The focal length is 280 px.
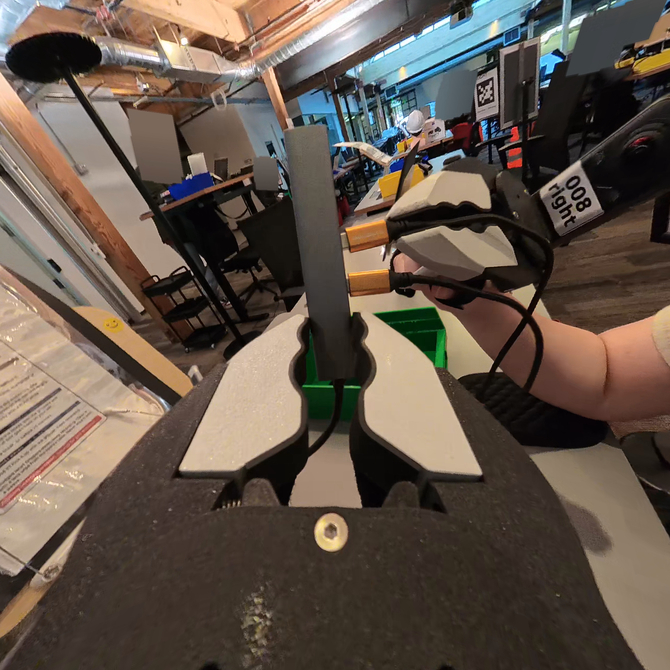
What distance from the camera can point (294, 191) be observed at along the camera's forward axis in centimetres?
13.2

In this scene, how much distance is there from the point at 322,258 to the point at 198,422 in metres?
0.09

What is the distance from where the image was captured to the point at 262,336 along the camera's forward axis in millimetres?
107

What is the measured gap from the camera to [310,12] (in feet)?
14.47

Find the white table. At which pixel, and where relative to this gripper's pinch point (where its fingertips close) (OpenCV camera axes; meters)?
[623, 511], offset (0.303, 0.193, 0.151)

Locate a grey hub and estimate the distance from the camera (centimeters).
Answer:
[317, 236], 13.3 centimeters

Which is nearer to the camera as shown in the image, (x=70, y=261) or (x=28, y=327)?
(x=28, y=327)

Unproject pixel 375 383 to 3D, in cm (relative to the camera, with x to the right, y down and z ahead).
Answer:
(1.2, 1.5, 8.7)

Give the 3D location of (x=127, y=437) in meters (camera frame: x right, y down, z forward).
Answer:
(-0.292, 0.145, 0.397)

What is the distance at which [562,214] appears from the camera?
7.99 inches

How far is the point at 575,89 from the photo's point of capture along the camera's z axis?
154.4 cm

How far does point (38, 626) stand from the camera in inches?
1.64

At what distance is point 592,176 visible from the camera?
7.13 inches

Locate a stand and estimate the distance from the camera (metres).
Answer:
(150,202), 1.709 metres

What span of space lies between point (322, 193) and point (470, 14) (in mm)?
7476

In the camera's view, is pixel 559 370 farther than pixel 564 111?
No

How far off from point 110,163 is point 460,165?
6.12 meters

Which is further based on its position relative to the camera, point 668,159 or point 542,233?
point 542,233

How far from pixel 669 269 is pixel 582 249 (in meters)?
0.50

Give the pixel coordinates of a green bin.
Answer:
[410,337]

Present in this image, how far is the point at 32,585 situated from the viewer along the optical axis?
0.29 metres
